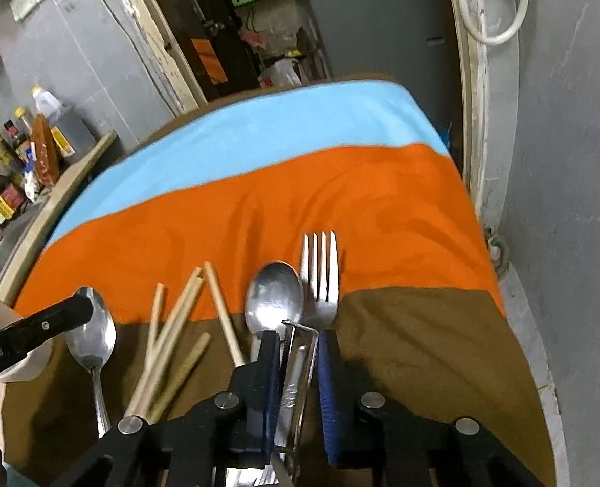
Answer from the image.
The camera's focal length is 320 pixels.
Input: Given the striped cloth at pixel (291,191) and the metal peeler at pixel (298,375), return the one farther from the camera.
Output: The striped cloth is further.
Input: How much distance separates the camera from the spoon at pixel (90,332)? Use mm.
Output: Approximately 174 mm.
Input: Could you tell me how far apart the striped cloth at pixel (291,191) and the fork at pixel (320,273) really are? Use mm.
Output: They're about 92 mm apart.
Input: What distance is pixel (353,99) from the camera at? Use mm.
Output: Maybe 334 mm.
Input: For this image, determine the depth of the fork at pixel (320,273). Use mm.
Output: Roughly 188 mm from the viewpoint.
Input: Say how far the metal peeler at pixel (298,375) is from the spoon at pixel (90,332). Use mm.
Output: ~145 mm
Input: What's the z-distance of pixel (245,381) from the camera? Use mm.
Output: Looks like 89 mm.
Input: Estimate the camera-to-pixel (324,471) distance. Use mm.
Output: The depth is 116 mm.
